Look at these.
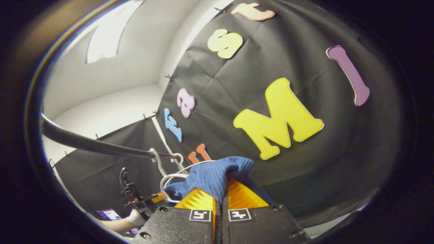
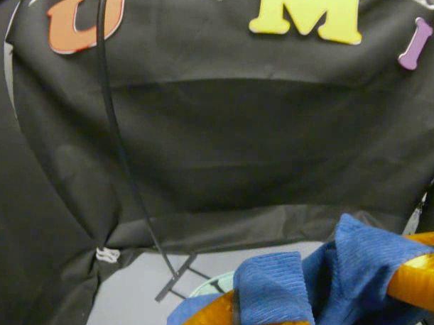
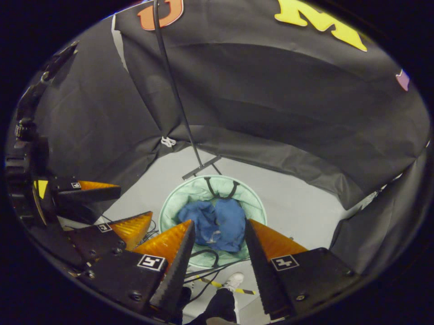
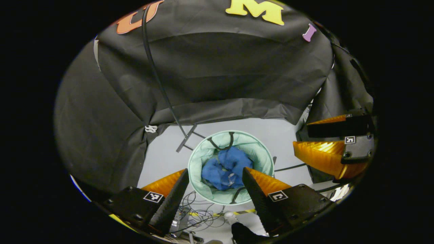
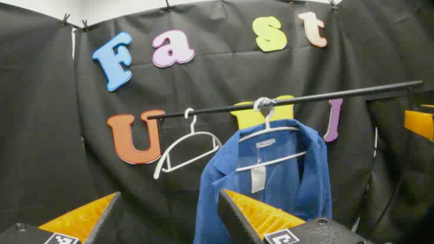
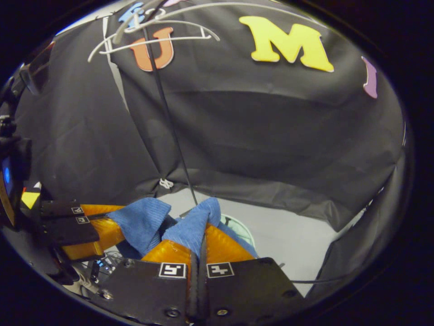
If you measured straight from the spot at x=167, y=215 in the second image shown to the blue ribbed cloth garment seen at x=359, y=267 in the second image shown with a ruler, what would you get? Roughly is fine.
Somewhere around 0.83 m.
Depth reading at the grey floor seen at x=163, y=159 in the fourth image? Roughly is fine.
Roughly 0.80 m from the viewpoint.
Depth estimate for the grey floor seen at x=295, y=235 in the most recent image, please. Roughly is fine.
Approximately 0.84 m.
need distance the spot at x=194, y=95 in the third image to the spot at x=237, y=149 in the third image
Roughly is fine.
Best guess: 0.50 m.
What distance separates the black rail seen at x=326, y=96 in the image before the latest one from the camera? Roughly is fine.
Maybe 0.41 m.
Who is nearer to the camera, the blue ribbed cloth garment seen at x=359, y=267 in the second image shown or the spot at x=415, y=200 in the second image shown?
Should be the blue ribbed cloth garment seen at x=359, y=267 in the second image shown.
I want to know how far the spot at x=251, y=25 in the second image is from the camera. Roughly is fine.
About 0.52 m from the camera.
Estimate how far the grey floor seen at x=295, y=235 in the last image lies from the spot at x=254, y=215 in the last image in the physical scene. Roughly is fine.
The distance is about 0.39 m.
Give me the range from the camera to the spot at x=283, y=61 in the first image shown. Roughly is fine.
The depth is 0.38 m.
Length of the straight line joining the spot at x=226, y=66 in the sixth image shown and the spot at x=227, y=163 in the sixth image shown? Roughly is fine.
Close to 0.60 m.
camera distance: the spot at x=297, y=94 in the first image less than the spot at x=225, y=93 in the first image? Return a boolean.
true
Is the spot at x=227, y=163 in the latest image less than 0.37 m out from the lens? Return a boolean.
false
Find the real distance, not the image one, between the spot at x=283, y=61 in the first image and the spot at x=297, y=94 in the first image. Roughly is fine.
Approximately 0.17 m.
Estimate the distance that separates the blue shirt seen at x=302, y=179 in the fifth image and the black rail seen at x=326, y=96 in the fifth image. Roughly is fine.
About 0.24 m apart.
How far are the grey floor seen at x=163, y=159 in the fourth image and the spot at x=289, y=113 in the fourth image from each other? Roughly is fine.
Estimated: 1.26 m.
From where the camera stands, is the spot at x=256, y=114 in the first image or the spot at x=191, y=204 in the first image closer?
Pretty sure it's the spot at x=191, y=204 in the first image.
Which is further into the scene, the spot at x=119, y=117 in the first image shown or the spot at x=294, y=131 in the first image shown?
The spot at x=119, y=117 in the first image shown is further.
